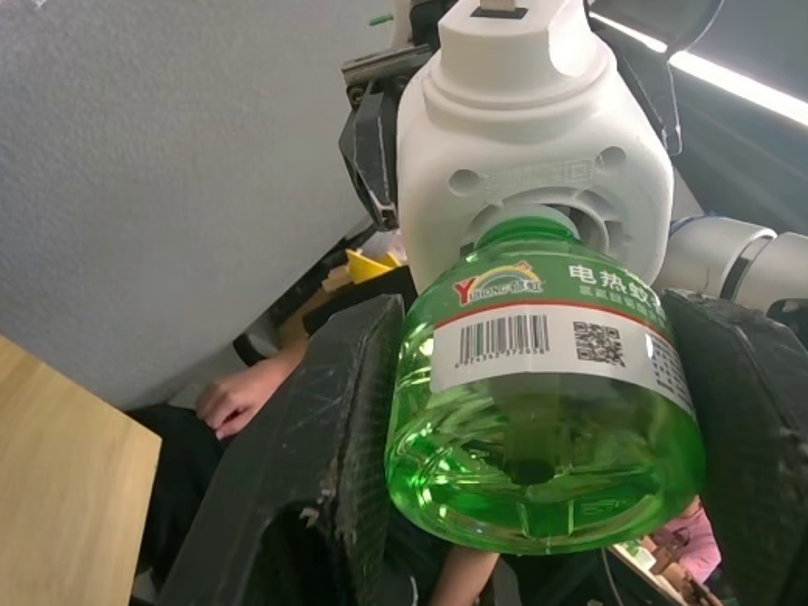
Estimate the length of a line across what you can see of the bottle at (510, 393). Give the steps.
Actual size ≈ 3.8 cm
Endpoints: (391, 427), (672, 348)
Size in the image = √((672 - 391)² + (427 - 348)²) = 292 px
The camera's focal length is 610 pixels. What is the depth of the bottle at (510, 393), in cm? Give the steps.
Depth = focal length × actual size / size in the image = 610 × 3.8 / 292 = 7.9 cm
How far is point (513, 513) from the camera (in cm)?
8.3
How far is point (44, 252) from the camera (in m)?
0.625
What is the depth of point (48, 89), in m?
0.540
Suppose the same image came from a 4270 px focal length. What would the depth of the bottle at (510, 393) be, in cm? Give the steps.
Depth = focal length × actual size / size in the image = 4270 × 3.8 / 292 = 55.6 cm
